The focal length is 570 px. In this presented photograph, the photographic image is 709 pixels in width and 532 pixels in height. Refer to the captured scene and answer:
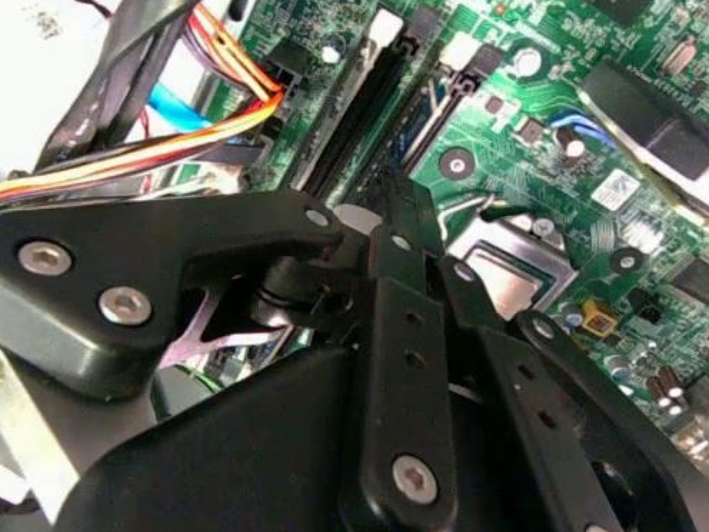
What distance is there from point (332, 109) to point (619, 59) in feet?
0.29

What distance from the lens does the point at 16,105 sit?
20.0 cm

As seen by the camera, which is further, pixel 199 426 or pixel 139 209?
pixel 139 209

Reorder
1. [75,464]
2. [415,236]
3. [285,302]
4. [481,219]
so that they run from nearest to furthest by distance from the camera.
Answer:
[75,464] → [285,302] → [415,236] → [481,219]

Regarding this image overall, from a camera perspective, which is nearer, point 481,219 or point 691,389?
point 481,219

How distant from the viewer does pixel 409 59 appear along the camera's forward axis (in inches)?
6.27

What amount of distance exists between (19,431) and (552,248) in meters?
0.17

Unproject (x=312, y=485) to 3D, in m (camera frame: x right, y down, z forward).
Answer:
(-0.005, 0.026, 0.068)

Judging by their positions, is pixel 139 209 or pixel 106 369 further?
pixel 139 209

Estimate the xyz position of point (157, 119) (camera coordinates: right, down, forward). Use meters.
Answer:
(-0.054, -0.040, 0.154)

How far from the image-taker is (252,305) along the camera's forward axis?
11.3 cm

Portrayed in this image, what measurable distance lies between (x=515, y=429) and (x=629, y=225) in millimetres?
140

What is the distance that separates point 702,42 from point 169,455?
0.18 meters

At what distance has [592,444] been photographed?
0.348 feet

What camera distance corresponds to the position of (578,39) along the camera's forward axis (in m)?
0.16

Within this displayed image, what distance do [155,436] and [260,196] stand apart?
0.06 metres

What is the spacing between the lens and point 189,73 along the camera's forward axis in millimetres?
176

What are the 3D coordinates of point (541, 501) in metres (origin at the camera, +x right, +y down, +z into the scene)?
(0.024, 0.030, 0.074)

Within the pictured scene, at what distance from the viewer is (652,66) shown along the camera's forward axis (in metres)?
0.17

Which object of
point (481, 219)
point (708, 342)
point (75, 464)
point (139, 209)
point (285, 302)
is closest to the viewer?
point (75, 464)

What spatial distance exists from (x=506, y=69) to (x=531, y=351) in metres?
0.10

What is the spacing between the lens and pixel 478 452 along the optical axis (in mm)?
86

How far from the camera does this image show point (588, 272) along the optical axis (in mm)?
210
